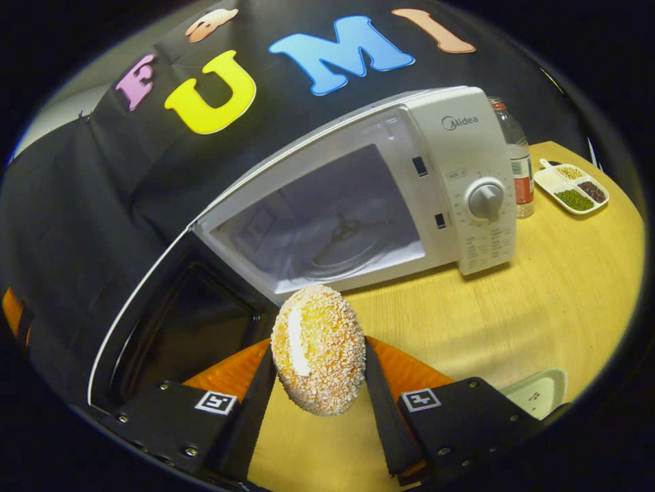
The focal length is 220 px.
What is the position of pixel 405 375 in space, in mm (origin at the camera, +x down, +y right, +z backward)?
(71, 39, -84)

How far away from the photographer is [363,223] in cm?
37.9

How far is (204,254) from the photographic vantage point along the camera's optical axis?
0.908 ft

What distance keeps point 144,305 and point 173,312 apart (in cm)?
4.1

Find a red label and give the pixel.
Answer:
(523, 190)

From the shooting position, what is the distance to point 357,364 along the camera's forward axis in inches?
4.02

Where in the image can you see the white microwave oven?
(398, 184)

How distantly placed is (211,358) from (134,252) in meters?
0.785

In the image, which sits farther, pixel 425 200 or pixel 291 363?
pixel 425 200

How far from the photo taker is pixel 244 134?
55.3 cm

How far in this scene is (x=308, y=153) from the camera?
189 mm

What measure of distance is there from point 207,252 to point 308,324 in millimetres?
239

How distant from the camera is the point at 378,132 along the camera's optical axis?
164 mm

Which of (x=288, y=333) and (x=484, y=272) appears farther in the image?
(x=484, y=272)

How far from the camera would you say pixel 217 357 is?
22.8 centimetres

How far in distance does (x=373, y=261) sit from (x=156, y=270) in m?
0.290

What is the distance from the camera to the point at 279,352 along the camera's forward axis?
10.9 centimetres

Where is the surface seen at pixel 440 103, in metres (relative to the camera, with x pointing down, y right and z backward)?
(-0.120, 0.086, -0.113)
